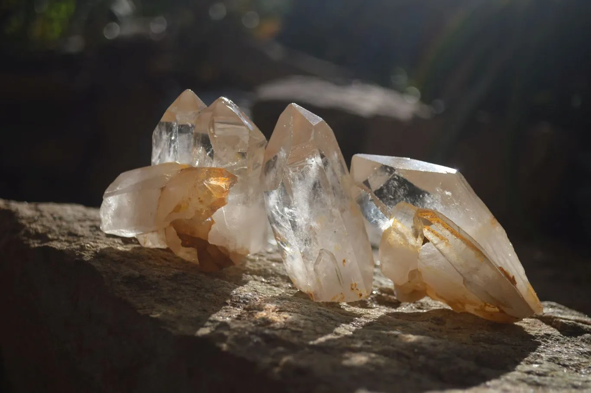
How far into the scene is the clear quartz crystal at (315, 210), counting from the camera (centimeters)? 26.8
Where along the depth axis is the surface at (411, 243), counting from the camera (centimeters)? 26.9
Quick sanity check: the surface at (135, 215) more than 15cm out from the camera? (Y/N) Y
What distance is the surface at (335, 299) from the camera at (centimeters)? 27.1
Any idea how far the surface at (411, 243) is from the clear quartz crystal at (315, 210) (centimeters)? 3.4
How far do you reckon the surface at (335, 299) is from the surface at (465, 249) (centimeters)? 4.7
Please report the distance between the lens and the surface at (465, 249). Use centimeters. 25.7
